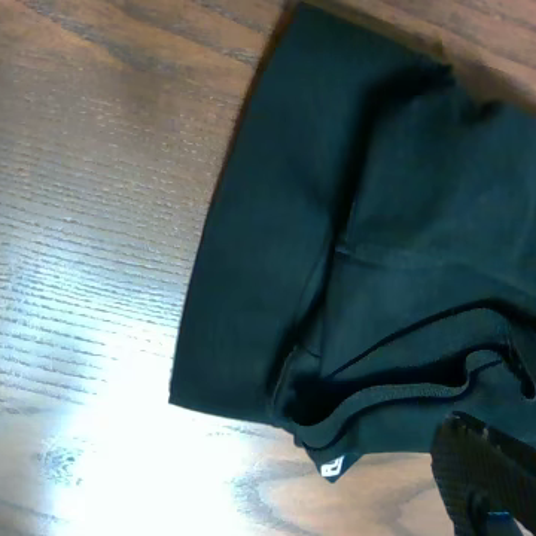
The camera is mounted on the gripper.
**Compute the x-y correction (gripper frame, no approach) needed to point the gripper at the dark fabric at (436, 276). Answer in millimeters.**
right by 122 mm, down by 43 mm

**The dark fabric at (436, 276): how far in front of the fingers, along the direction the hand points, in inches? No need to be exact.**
6 in

